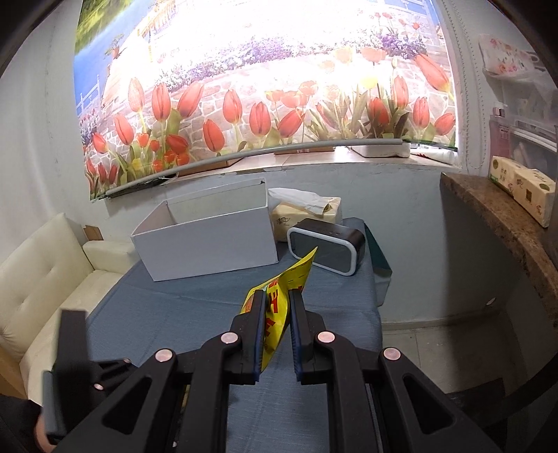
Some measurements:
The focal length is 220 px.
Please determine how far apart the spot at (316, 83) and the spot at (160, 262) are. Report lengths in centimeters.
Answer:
Just about 56.3 cm.
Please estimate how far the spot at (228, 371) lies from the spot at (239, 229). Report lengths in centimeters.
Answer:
They're about 31.9 cm apart.
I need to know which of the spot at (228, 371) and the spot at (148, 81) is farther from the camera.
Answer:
That would be the spot at (148, 81).
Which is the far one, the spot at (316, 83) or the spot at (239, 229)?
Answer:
The spot at (316, 83) sits farther back.
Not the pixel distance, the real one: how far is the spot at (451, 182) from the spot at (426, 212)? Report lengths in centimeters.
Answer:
That's roughly 14.8 cm.
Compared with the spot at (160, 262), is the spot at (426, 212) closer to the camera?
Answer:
no
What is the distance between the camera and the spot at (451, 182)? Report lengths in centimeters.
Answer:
39.0 cm or so.
